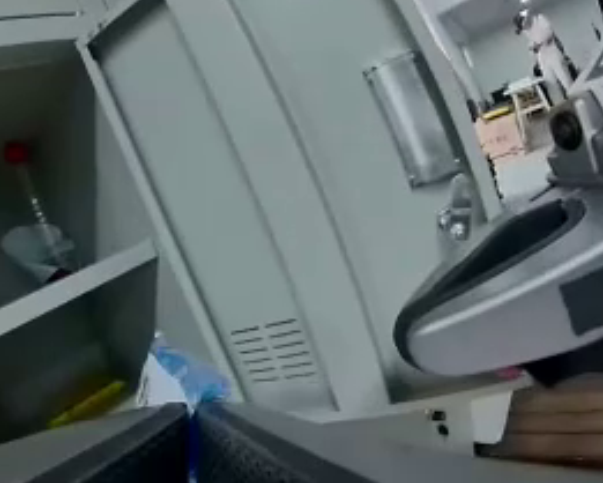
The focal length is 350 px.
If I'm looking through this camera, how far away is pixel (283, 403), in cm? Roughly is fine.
33 centimeters

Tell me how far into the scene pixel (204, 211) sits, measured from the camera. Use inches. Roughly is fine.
11 inches

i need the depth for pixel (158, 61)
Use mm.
260 millimeters

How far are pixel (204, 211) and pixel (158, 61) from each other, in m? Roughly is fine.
0.14 meters

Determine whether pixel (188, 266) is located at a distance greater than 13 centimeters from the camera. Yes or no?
yes

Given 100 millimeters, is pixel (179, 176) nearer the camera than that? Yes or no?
no

